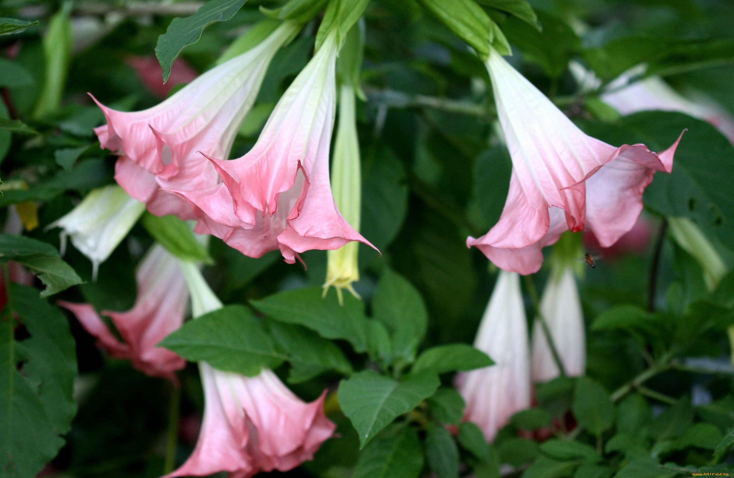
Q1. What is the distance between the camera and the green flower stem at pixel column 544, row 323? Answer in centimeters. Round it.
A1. Somewhere near 87 cm.

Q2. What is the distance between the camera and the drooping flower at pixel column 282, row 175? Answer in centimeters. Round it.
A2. Somewhere near 60 cm.

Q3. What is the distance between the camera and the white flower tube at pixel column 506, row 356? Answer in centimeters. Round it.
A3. Somewhere near 85 cm.

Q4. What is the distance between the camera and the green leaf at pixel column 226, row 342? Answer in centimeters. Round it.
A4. Somewhere near 73 cm.

